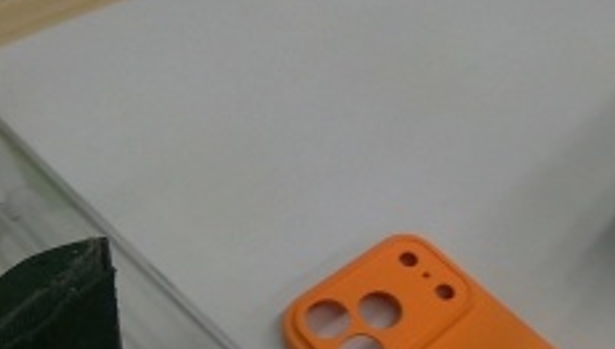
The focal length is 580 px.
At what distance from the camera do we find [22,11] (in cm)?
43.0

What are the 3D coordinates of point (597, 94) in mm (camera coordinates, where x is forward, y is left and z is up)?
(338, -174, 48)

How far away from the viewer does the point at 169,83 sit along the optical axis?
336mm

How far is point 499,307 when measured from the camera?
0.218 m

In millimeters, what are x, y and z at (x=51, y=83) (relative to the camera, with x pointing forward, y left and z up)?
(333, 140, 49)

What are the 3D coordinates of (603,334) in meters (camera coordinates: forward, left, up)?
(0.224, -0.121, -0.065)

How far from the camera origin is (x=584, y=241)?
0.259m

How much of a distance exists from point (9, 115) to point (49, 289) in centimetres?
27.2

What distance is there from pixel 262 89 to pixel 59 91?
0.358ft

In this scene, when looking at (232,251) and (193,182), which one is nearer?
(232,251)

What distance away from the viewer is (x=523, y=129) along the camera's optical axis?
0.314m

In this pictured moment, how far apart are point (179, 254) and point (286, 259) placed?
0.045m

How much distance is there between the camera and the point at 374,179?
11.18 inches

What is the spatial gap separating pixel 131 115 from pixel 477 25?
0.230 m

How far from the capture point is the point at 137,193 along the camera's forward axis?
0.276 meters

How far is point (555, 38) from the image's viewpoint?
37.9cm

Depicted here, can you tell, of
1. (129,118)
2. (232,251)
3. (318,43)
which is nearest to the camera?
(232,251)

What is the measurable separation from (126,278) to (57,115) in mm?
117

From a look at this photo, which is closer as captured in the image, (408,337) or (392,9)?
(408,337)

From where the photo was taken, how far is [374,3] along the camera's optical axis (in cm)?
40.4

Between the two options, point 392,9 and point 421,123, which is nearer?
point 421,123

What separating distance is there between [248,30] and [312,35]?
4.0cm

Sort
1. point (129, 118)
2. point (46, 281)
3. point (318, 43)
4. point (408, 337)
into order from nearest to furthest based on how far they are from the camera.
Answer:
point (46, 281)
point (408, 337)
point (129, 118)
point (318, 43)
